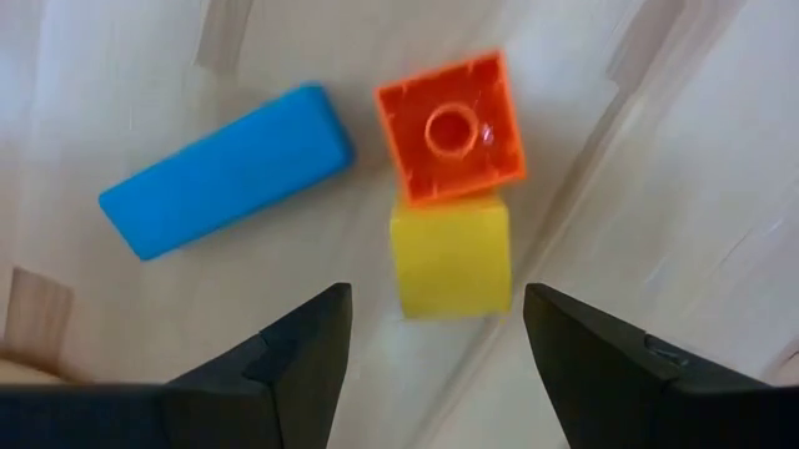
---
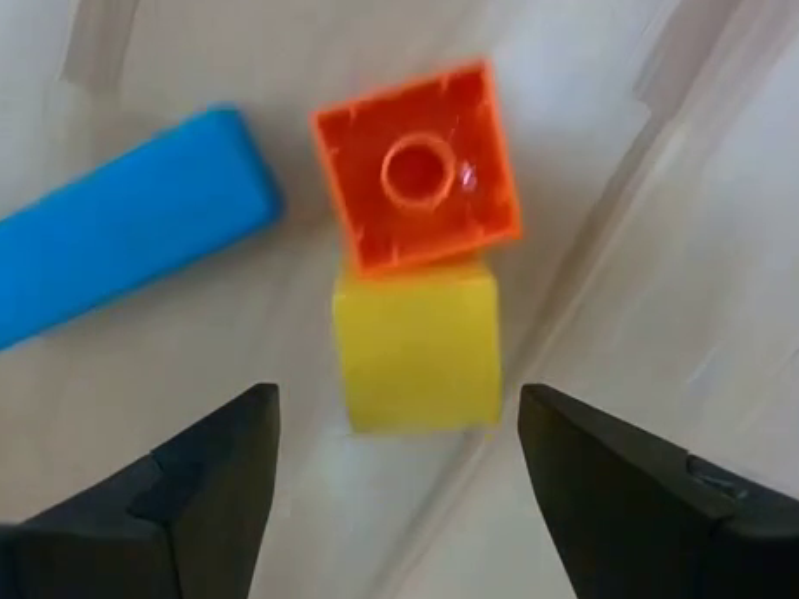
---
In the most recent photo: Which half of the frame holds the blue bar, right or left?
left
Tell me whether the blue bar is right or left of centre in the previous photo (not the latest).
left
